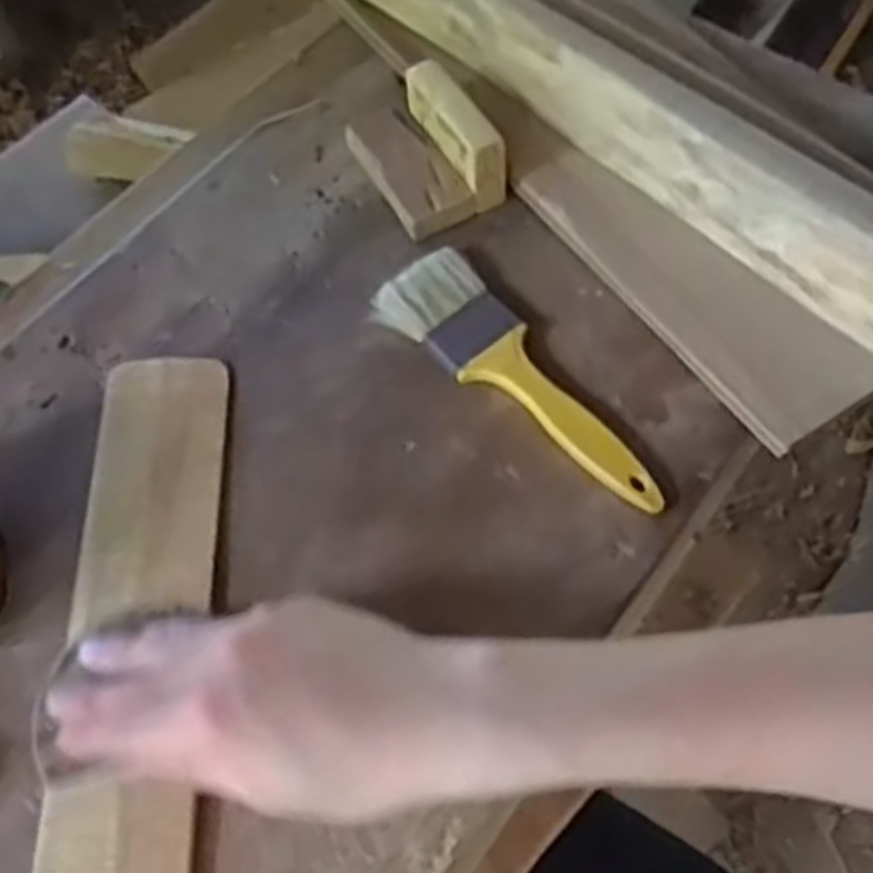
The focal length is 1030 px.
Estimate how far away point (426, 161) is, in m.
0.54
